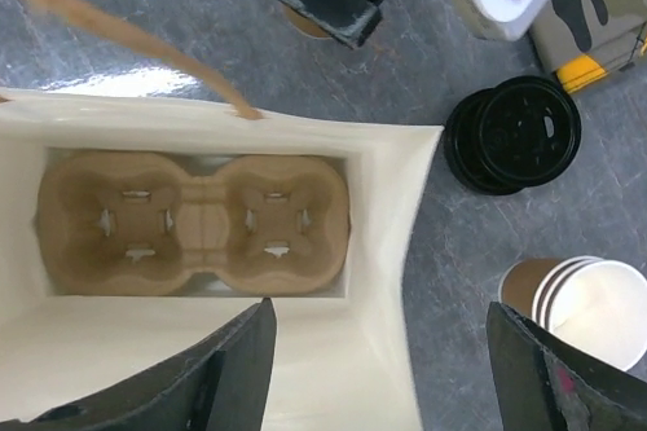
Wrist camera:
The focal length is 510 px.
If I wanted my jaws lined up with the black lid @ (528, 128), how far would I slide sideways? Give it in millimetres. 124 millimetres to the right
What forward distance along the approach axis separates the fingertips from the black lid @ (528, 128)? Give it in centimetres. 27.2 centimetres
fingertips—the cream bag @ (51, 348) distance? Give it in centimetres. 24.4 centimetres
